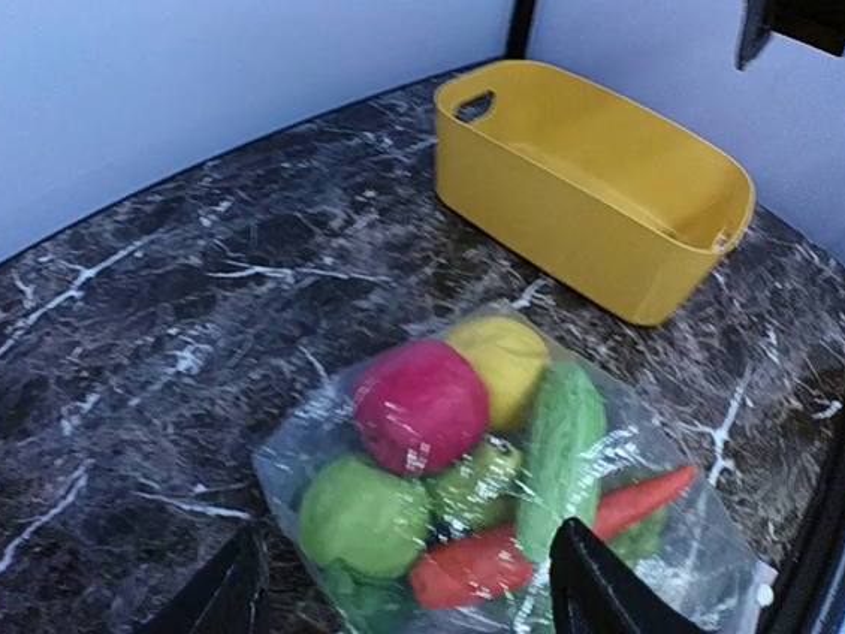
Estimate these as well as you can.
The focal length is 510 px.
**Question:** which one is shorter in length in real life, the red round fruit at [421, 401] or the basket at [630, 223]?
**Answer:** The red round fruit

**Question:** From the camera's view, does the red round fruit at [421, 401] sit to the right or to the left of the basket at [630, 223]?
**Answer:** Left

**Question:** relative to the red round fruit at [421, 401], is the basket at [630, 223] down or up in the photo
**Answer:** Up

